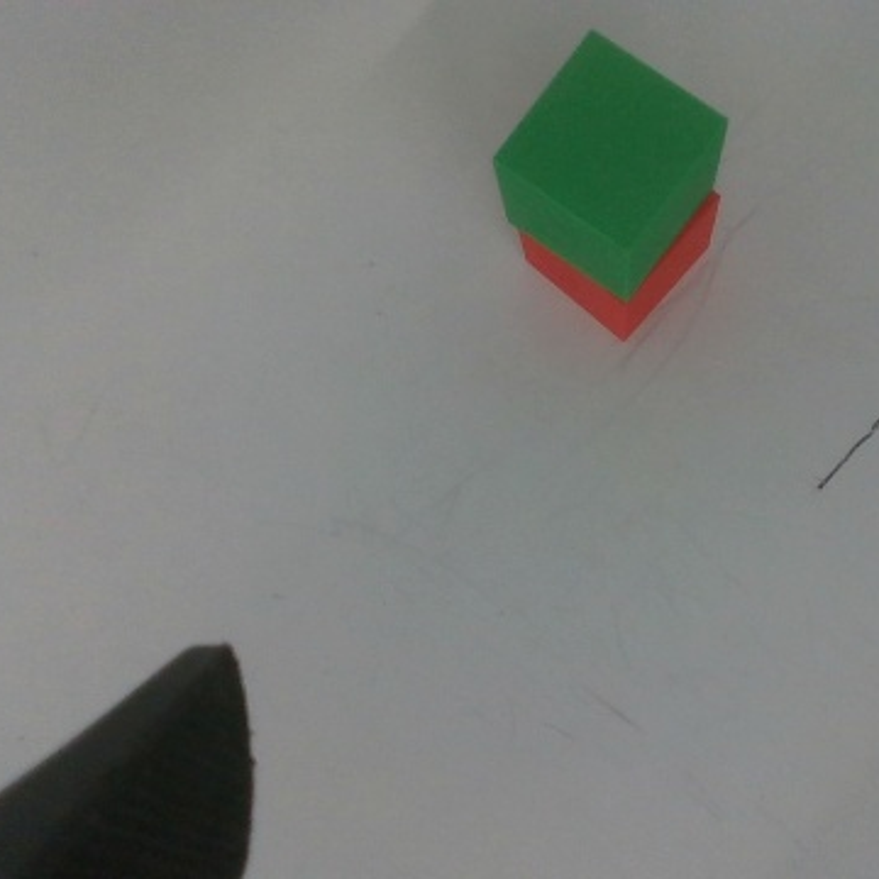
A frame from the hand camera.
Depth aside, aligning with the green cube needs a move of 1 centimetre right and 3 centimetres up.
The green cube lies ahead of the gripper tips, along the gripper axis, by 22 centimetres.
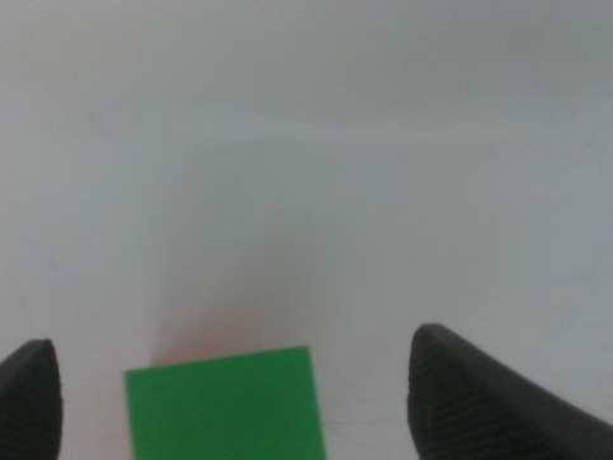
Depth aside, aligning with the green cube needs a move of 1 centimetre left and 2 centimetres down.
